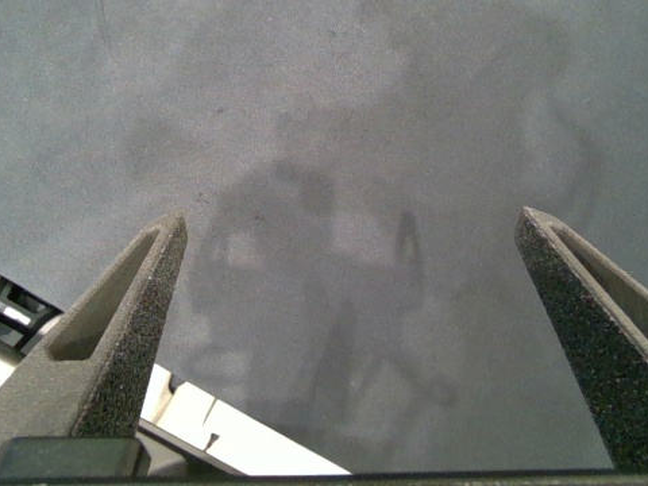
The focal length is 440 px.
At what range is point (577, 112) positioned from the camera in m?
0.24

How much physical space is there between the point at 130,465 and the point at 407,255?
0.20m

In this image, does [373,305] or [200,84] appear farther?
[373,305]

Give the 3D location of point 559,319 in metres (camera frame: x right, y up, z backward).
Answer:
(0.056, -0.018, -0.105)

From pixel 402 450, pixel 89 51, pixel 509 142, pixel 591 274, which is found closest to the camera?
pixel 591 274

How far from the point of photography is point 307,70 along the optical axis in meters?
0.23

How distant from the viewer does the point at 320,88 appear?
228mm

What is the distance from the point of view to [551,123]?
0.24 meters

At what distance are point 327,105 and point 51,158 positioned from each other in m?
0.15

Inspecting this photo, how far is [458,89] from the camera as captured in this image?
23.3 cm

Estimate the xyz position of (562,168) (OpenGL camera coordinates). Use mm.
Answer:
(132, 41, -244)

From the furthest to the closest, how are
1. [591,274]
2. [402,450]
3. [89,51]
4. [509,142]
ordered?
[402,450] → [509,142] → [89,51] → [591,274]

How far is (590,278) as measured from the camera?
9.5cm

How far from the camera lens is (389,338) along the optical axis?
0.25 meters

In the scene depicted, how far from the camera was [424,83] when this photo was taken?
0.758 feet

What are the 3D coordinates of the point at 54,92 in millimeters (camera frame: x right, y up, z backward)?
(-137, 77, -219)

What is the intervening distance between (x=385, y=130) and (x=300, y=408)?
0.17 m

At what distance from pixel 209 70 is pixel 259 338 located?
146mm

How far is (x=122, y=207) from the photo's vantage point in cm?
23.1

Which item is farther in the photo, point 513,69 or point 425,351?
point 425,351

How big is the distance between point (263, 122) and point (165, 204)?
0.224ft

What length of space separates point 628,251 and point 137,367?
0.892ft
